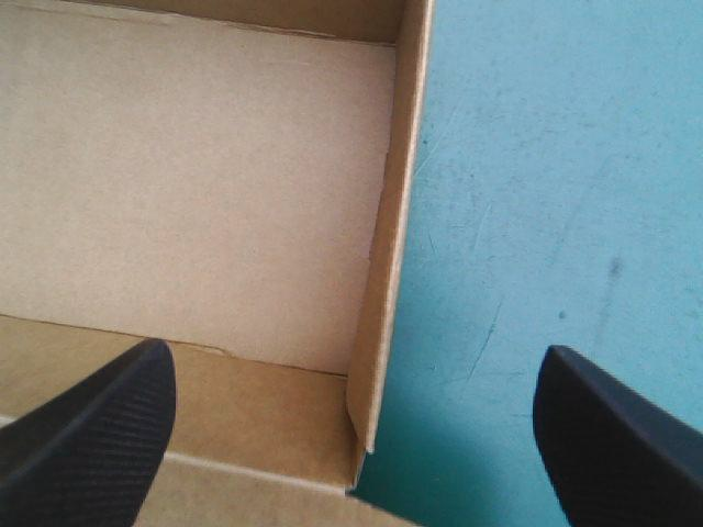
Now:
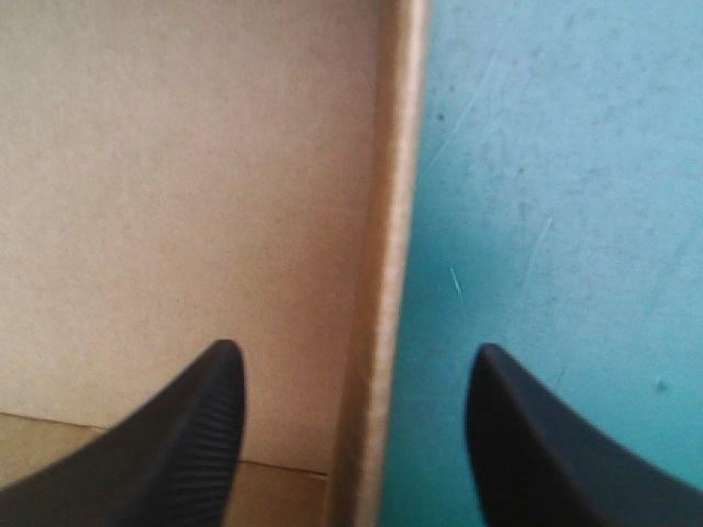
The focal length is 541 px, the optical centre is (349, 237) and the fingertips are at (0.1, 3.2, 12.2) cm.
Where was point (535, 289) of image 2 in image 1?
[481, 250]
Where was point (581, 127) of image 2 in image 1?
[506, 152]
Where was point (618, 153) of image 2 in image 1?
[527, 167]
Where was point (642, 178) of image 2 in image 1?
[542, 182]
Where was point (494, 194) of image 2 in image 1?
[456, 189]
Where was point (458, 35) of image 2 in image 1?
[436, 96]
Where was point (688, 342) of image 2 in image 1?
[575, 284]
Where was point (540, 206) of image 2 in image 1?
[484, 198]
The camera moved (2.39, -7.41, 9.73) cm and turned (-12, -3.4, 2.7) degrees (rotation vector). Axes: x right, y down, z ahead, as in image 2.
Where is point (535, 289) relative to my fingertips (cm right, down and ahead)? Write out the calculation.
Same point in image 1: (481, 250)
Lens distortion: small
With the camera's turn undone = (481, 250) rotated by (12, 3.4, -2.7) degrees = (516, 127)
Disparity in y = 127 − 289 = -162 px
Pixels from centre = 127 − 237 = -110 px
Depth = (focal length × move down − pixels from centre × move ahead) / disparity = (541 × (-7.41) − (-110) × 9.73) / (-162) = (-4008.81 − (-1070.3)) / (-162) = -2938.51 / (-162) = 18.1 cm
Right of the camera = (x − centre x) × depth / focal length = (535 − 349) × 18.1 / 541 = 6.2 cm
Down from the camera = (y − centre y) × depth / focal length = (289 − 237) × 18.1 / 541 = 1.7 cm
Offset = (right, down, depth) − fingertips = (6.2, 1.7, 18.1) − (0.1, 3.2, 12.2) = (6.1, -1.5, 5.9) cm
Between the fingers? no
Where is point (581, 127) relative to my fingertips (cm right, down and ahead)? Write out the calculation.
Same point in image 1: (506, 152)
Lens distortion: small
With the camera's turn undone = (506, 152) rotated by (12, 3.4, -2.7) degrees = (545, 18)
Disparity in y = 18 − 127 = -109 px
Pixels from centre = 18 − 237 = -219 px
Depth = (focal length × move down − pixels from centre × move ahead) / disparity = (541 × (-7.41) − (-219) × 9.73) / (-109) = (-4008.81 − (-2130.87)) / (-109) = -1877.94 / (-109) = 17.2 cm
Right of the camera = (x − centre x) × depth / focal length = (581 − 349) × 17.2 / 541 = 7.4 cm
Down from the camera = (y − centre y) × depth / focal length = (127 − 237) × 17.2 / 541 = -3.5 cm
Offset = (right, down, depth) − fingertips = (7.4, -3.5, 17.2) − (0.1, 3.2, 12.2) = (7.3, -6.7, 5.0) cm
Between the fingers? no
